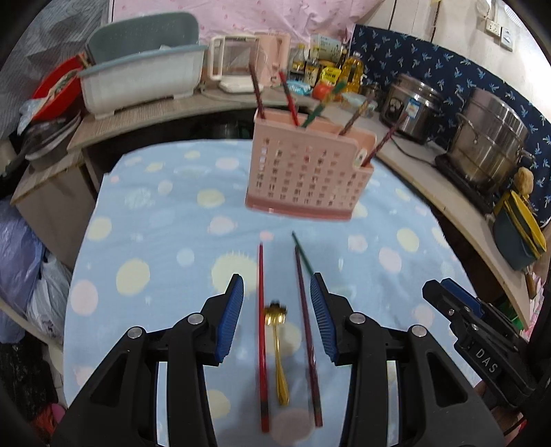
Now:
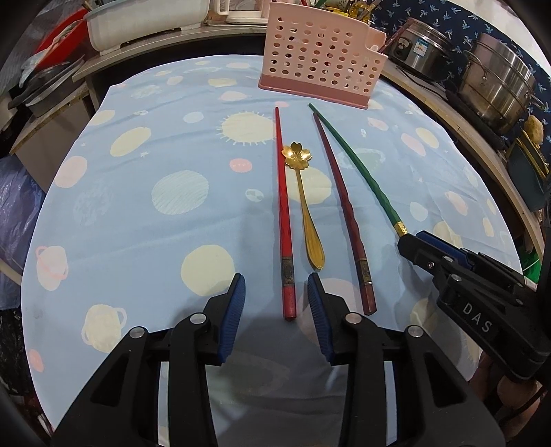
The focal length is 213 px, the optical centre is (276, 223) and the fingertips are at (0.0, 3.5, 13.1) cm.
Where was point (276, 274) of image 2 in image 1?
[256, 408]
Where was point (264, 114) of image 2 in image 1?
[249, 254]
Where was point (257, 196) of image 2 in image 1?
[243, 353]
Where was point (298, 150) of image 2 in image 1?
[276, 313]
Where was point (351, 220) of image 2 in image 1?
[313, 373]
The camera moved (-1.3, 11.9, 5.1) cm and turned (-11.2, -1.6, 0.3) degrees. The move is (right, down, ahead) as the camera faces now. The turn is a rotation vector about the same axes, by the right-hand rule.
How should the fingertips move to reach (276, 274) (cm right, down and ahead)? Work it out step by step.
In image 1: (256, 408)
Lens distortion: too large to triangulate
Estimated depth ≈ 13.3 cm
Right of the camera = (x - centre x) × depth / focal length = (276 - 276) × 13.3 / 213 = 0.0 cm
Down from the camera = (y - centre y) × depth / focal length = (274 - 223) × 13.3 / 213 = 3.2 cm
Offset = (right, down, depth) - fingertips = (0.0, 3.2, 13.3) - (0.0, 3.5, 13.1) = (0.0, -0.3, 0.2) cm
Is that point where the fingertips would close? yes
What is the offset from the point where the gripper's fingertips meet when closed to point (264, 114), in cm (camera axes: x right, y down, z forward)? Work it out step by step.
In image 1: (249, 254)
Lens distortion: too large to triangulate
Estimated depth ≈ 23.1 cm
Right of the camera ≈ -1.4 cm
Down from the camera ≈ -13.1 cm
Offset = (right, down, depth) - fingertips = (-1.4, -13.1, 23.1) - (0.0, 3.5, 13.1) = (-1.4, -16.6, 10.0) cm
Is that point where the fingertips would close? no
